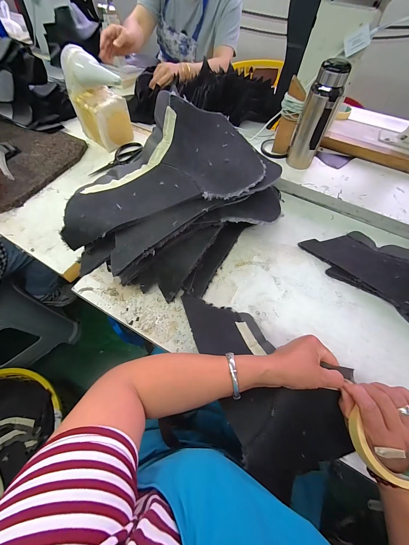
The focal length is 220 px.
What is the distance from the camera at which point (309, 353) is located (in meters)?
0.304

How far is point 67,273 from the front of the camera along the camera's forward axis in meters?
0.489

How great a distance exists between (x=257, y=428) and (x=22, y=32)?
1.942 metres

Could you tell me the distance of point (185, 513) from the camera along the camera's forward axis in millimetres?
184

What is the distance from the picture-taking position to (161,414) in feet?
0.921

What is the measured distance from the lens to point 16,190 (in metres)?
0.570

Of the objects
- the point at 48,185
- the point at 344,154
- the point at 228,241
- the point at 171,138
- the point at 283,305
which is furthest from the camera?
the point at 344,154

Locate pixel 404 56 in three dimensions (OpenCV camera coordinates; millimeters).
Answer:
(563, -607, 624)

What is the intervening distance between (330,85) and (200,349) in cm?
62.2

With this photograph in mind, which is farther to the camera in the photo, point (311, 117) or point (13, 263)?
point (13, 263)

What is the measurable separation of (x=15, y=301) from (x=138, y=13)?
3.846ft

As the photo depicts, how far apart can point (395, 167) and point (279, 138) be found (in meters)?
0.337

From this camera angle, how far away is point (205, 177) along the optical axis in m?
0.415

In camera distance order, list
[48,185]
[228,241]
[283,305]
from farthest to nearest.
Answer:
[48,185], [228,241], [283,305]

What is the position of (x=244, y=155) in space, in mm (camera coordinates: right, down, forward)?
(81, -235, 445)

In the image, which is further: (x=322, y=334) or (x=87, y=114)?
(x=87, y=114)

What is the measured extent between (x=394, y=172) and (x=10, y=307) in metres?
1.322

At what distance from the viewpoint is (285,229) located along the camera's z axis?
0.574 m

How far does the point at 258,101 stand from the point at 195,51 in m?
0.584

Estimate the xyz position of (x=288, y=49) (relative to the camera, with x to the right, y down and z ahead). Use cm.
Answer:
(23.8, -63.2, 62.8)

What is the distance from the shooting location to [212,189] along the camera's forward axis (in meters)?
0.411

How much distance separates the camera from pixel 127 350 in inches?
43.98

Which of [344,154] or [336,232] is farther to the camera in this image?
[344,154]
